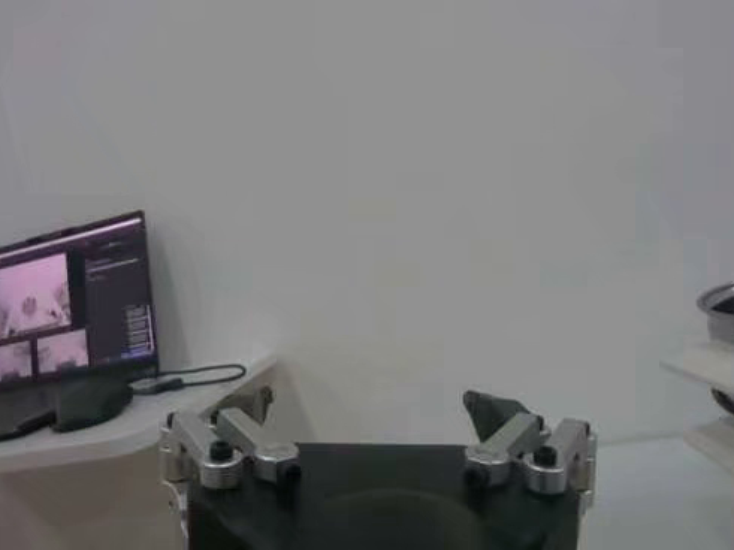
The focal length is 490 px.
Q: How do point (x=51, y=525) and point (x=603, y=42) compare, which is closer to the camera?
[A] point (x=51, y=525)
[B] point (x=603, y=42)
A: B
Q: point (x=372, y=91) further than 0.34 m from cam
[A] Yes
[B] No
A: A
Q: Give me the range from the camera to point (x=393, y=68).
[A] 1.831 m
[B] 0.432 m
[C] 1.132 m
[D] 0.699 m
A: D
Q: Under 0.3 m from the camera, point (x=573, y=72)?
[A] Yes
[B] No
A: B
